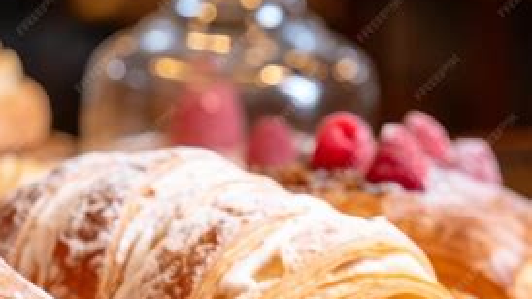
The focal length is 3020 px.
Report the depth value at the glass dome cloche at 224,55. Give it in inches. Answer: Approximately 53.3 in
How far from the camera would you say the glossy croissant at 230,284 is? Give it in inches. Answer: Approximately 35.2 in
the depth at pixel 228,247? Give it in inches. Answer: Approximately 35.4 in
